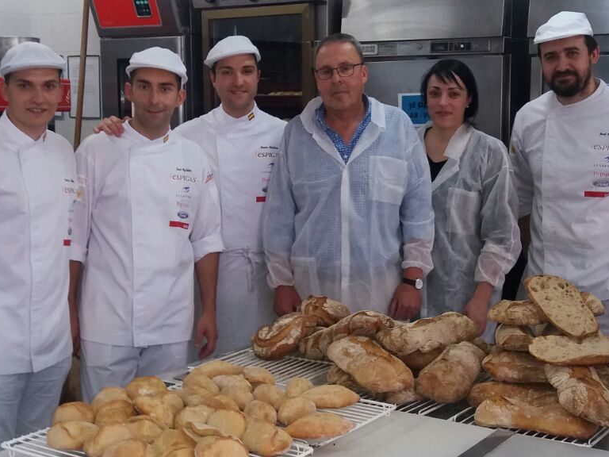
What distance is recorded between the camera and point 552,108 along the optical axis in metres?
2.79

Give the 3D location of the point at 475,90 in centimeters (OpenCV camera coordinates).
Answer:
(60, -49, 282)

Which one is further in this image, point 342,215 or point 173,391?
point 342,215

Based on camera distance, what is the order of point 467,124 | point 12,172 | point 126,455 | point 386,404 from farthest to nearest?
point 467,124, point 12,172, point 386,404, point 126,455

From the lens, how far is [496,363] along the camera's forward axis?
1460 millimetres

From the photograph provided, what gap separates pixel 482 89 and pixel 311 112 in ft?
2.87

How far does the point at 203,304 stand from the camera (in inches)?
107

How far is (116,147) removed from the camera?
2539 millimetres

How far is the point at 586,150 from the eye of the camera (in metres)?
2.70

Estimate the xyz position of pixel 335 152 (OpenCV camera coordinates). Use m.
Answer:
(0.10, -0.25, 2.61)

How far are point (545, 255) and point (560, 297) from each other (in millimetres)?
1322

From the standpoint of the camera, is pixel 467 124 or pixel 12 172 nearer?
pixel 12 172

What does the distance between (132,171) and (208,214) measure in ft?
0.96

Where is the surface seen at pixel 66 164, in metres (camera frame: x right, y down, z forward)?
(-0.72, -0.19, 2.43)

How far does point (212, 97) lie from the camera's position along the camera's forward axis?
4.06 metres

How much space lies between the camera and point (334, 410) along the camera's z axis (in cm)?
138

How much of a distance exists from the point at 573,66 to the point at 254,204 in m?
1.19

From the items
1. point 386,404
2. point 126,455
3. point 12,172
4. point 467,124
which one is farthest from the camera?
point 467,124

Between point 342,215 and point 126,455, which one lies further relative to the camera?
point 342,215

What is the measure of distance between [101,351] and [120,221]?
42 cm

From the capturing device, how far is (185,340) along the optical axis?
8.54ft

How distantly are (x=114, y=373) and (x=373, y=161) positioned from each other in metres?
1.06

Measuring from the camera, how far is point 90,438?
47.7 inches
